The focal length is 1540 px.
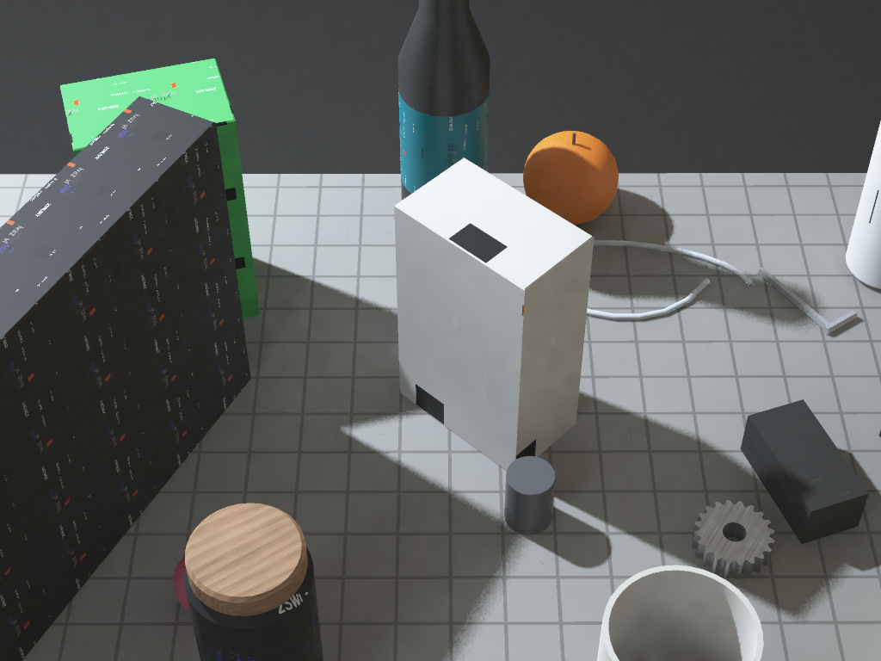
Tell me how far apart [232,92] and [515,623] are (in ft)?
4.86

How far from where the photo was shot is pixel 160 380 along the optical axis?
88.8cm

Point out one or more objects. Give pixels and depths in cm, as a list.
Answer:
- cylinder (529,495): 88.5 cm
- gear (730,551): 88.8 cm

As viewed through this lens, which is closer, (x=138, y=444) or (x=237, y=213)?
(x=138, y=444)

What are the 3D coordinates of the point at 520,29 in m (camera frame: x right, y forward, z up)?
(0.121, 2.323, 0.453)

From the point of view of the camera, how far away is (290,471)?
0.95 meters

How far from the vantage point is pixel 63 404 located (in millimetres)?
801

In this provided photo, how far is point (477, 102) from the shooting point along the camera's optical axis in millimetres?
1004

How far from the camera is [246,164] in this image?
6.921 ft

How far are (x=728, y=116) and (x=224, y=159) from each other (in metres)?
1.37

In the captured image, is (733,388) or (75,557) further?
(733,388)

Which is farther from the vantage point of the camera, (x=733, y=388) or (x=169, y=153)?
(x=733, y=388)

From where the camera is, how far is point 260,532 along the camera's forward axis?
73.7 cm

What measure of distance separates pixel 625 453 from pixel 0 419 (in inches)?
15.28

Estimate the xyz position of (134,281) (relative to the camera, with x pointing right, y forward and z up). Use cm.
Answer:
(-16.3, 82.4, 2.6)

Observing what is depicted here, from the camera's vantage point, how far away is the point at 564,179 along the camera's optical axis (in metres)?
1.05

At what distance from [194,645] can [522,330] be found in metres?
0.25

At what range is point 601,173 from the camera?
1.06 metres
